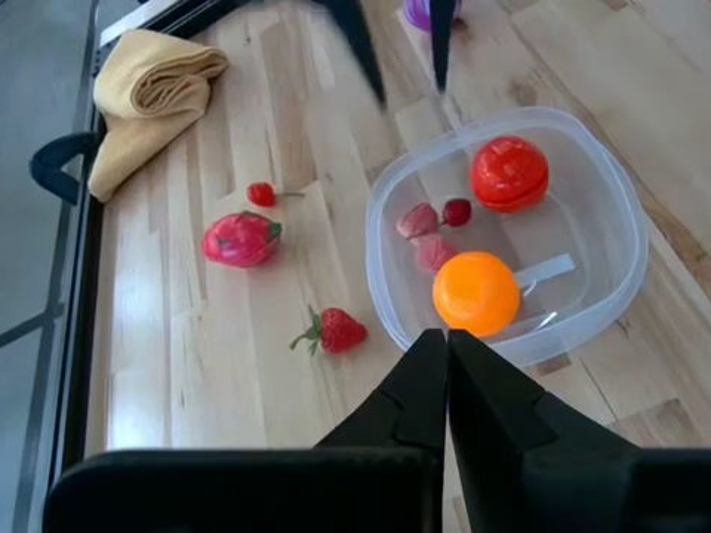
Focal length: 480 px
Query: To shift a zoomed-in viewing window from the orange ball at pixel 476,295 over to the strawberry at pixel 338,332, would the window move right or left?
Result: left
Query: Using top-left origin pixel coordinates, which of the red tomato at pixel 510,163 or the orange ball has the maximum vertical coordinate?
Result: the orange ball
Query: Which way would a fan aimed from the red tomato at pixel 510,163 at the strawberry at pixel 338,332 push the air, right or left as seen by the camera?
Result: left
Query: Turn this picture through a half turn: is the orange ball then on the right or left of it?
Result: left
Query: Rotate the picture 90 degrees anticlockwise: which edge, top or bottom, is the red tomato at pixel 510,163 now closer to?
Result: top
